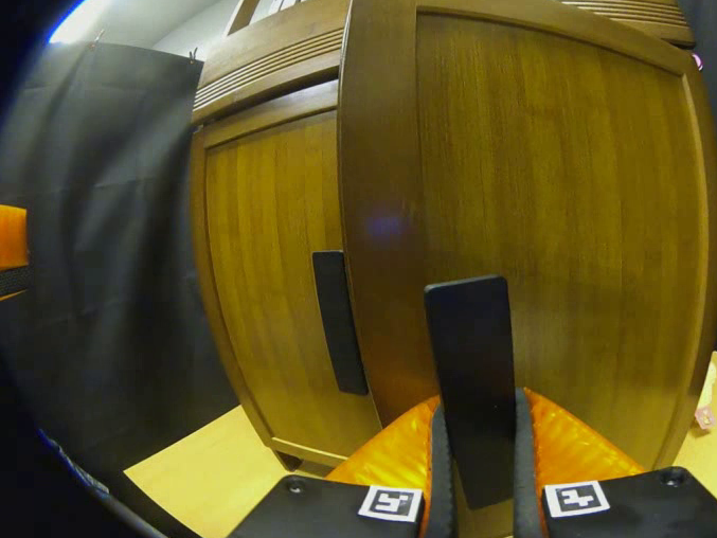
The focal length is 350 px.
How far off is the spot at <613, 171> from whoever took this picture?
A: 376 millimetres
B: 136 millimetres
C: 191 millimetres
D: 268 millimetres
B: 136 millimetres
distance camera the spot at <442, 365>
A: 107 millimetres
B: 58 millimetres
A: 107 millimetres
The spot at <614, 78> and the spot at <229, 437>: which of them is farther from the lens?
A: the spot at <229, 437>
B: the spot at <614, 78>
A: the spot at <229, 437>
Camera distance of the spot at <507, 455>?
A: 111 millimetres
B: 54 millimetres
A: 111 millimetres
Camera distance of the spot at <633, 231>?
A: 237 millimetres
B: 142 millimetres
B: 142 millimetres
